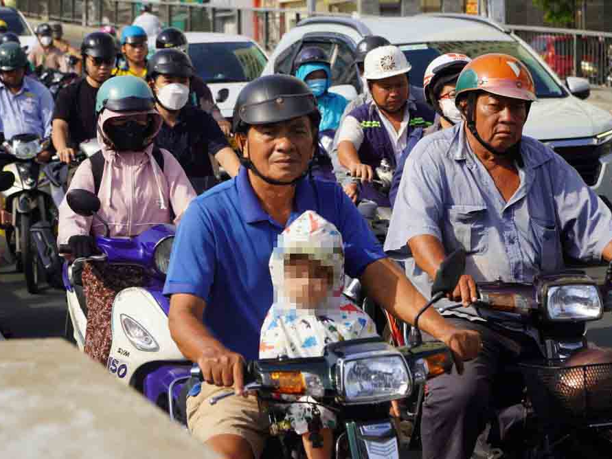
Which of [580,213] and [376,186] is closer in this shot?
[580,213]

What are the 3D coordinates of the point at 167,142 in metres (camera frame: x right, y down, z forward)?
(-0.88, -0.55, 14.23)

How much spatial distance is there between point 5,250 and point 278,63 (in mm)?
3721

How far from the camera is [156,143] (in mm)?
13490

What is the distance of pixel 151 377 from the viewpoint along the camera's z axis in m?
8.68

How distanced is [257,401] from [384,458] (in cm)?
86

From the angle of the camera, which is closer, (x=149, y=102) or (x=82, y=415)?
(x=82, y=415)

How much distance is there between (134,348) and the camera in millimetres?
8816

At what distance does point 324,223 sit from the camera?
6.43 meters

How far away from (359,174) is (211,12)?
4814cm

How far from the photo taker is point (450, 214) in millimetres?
8909

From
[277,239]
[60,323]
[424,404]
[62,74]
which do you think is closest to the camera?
[277,239]

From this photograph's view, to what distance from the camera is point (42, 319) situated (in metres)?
16.7

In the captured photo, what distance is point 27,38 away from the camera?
1722 inches

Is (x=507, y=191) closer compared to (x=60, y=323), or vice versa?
(x=507, y=191)

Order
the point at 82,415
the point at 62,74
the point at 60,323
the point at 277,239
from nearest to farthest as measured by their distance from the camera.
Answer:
the point at 82,415 < the point at 277,239 < the point at 60,323 < the point at 62,74

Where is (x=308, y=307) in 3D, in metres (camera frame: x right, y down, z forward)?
(0.01, 0.22, 6.42)

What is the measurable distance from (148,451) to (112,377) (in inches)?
23.5

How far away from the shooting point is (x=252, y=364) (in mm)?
5934

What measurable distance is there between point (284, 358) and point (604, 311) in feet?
6.33

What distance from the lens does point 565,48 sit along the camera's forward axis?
38991mm

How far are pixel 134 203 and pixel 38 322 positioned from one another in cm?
526

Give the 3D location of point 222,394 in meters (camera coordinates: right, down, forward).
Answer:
(-0.23, 0.45, 6.09)
